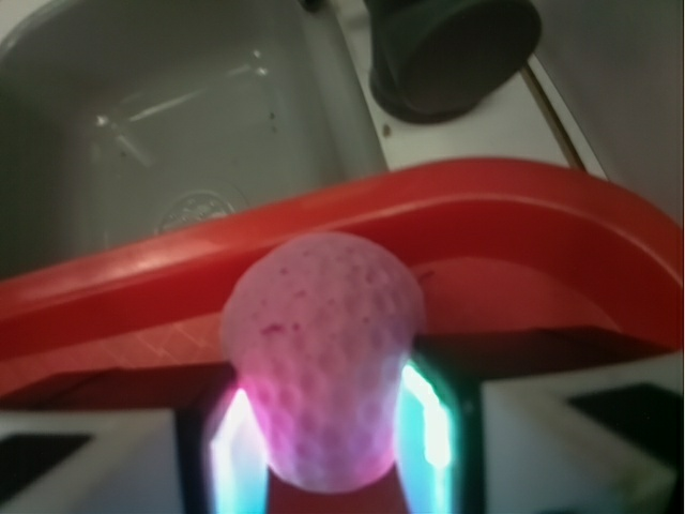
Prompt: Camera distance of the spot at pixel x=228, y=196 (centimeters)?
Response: roughly 16.7 cm

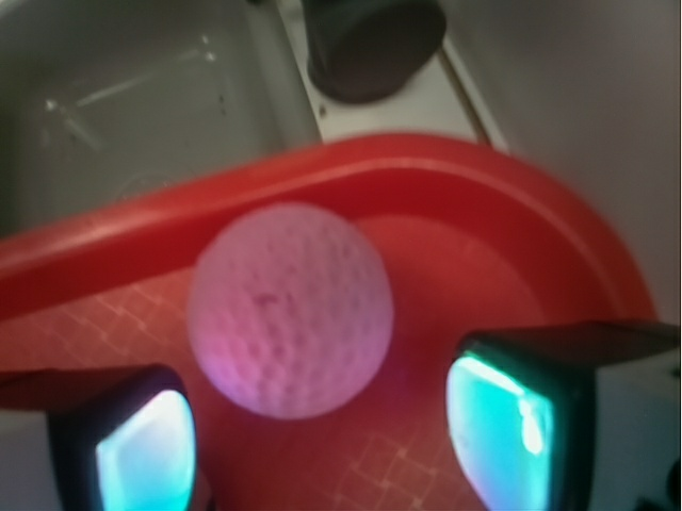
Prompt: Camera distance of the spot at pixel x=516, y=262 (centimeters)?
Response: roughly 8.5 cm

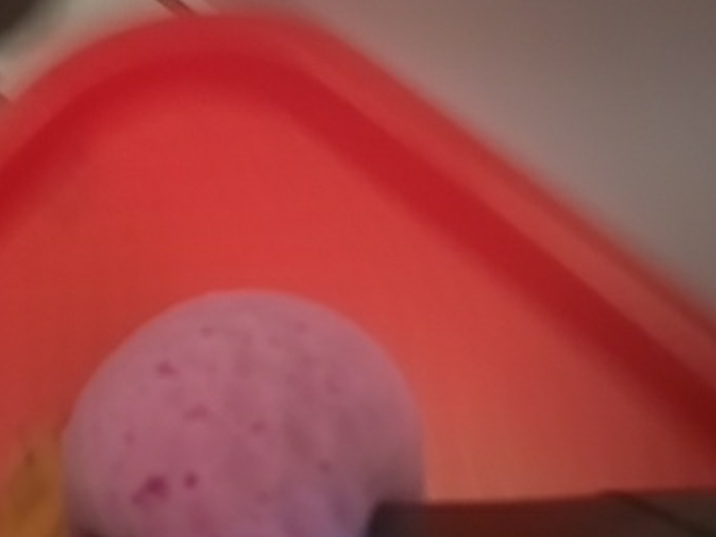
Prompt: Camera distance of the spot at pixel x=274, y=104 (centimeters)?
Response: roughly 16.5 cm

